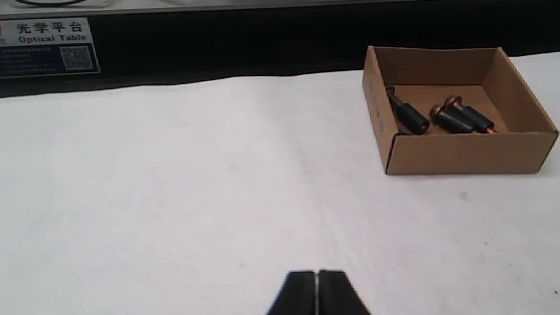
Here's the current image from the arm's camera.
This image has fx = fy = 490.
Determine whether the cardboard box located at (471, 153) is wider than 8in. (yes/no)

no

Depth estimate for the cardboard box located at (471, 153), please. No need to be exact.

approx. 44cm

